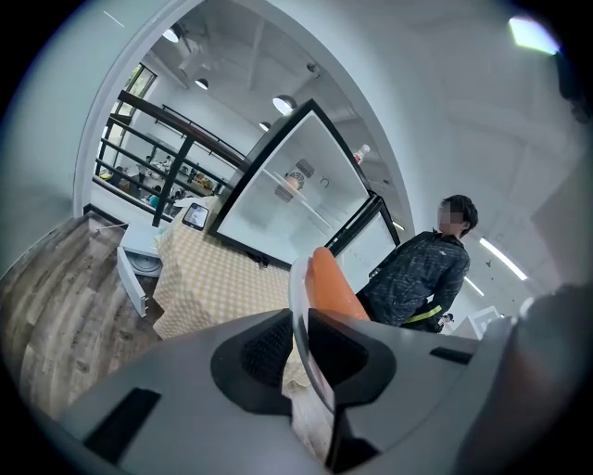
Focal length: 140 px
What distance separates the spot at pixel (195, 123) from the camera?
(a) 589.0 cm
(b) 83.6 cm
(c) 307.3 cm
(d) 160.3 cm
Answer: (c) 307.3 cm
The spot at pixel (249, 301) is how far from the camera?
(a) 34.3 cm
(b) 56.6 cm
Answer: (a) 34.3 cm
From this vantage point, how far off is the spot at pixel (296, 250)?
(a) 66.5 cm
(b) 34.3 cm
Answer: (a) 66.5 cm
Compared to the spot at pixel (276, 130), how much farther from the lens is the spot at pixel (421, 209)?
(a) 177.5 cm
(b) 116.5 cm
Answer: (a) 177.5 cm
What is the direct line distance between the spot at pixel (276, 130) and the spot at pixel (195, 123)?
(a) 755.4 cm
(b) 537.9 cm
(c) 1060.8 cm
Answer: (b) 537.9 cm
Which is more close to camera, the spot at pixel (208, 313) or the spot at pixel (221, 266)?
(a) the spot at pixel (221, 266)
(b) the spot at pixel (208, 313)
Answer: (b) the spot at pixel (208, 313)
